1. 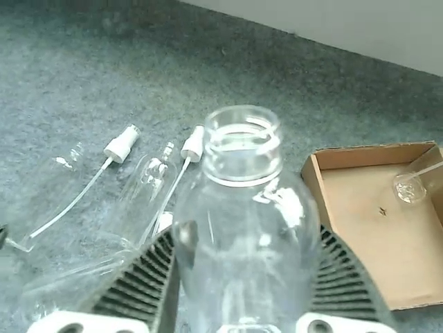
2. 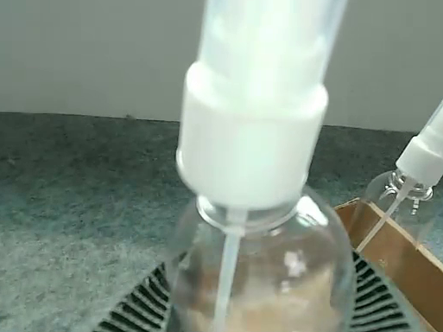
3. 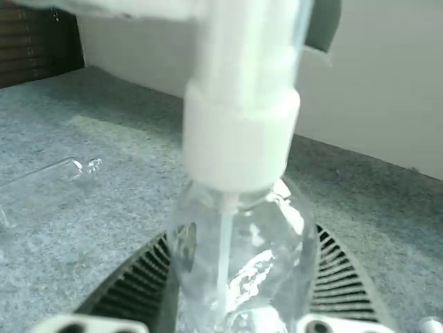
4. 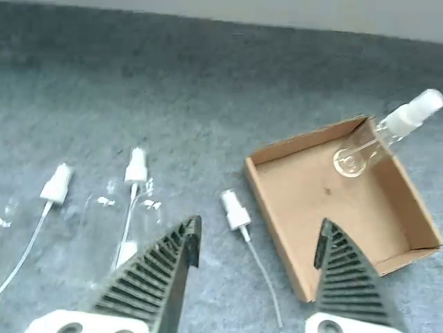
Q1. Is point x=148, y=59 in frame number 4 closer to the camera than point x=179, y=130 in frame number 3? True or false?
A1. True

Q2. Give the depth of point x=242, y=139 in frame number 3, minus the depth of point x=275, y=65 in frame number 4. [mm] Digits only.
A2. -338

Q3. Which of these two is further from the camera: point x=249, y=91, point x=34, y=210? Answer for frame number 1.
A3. point x=249, y=91

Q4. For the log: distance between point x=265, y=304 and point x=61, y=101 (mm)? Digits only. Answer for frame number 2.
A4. 354

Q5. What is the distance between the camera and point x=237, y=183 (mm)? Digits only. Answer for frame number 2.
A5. 76

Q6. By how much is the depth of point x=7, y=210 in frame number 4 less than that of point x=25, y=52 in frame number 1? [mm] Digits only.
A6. 62

